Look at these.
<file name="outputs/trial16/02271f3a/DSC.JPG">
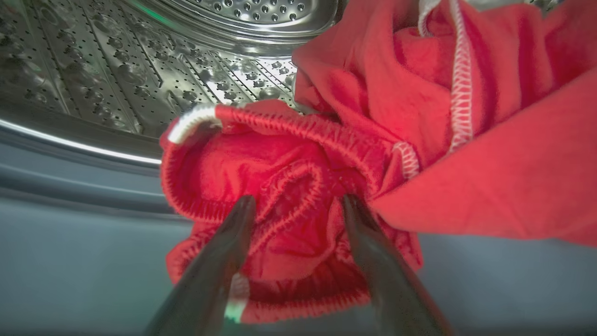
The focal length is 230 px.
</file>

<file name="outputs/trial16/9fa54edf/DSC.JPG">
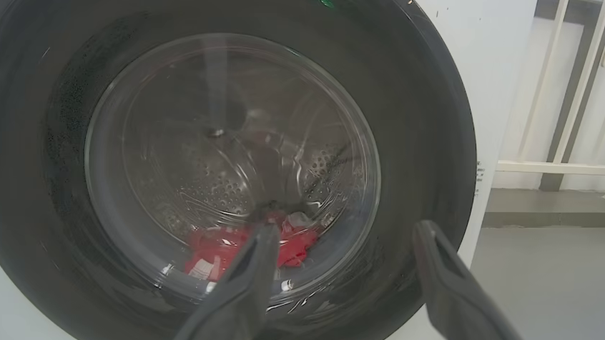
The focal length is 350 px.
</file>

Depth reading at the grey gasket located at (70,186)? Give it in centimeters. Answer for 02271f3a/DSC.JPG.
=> ~10.7 centimeters
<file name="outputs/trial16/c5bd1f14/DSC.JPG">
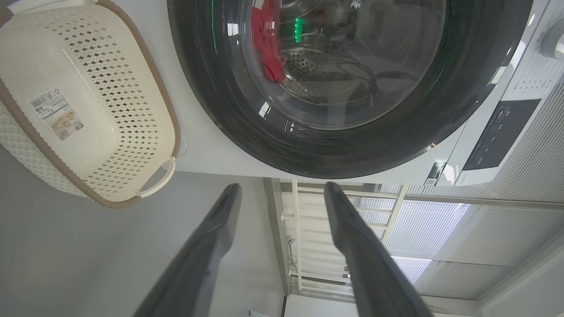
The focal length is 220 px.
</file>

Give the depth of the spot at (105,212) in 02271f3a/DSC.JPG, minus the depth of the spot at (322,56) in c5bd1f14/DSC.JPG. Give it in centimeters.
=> -28.6 centimeters
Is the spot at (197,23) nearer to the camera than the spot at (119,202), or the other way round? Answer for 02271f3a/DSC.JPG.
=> the spot at (119,202)
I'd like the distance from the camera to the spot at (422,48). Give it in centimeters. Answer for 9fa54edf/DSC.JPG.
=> ~29.2 centimeters
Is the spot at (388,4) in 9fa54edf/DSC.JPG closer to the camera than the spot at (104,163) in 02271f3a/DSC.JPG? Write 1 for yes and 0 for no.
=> 0
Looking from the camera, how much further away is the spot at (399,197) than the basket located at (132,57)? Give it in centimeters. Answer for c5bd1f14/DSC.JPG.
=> ~118.9 centimeters
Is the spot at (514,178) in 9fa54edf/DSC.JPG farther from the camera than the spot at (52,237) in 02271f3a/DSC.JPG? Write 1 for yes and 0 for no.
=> 1
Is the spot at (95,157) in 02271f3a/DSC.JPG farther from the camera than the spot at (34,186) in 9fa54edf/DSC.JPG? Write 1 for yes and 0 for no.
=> 0
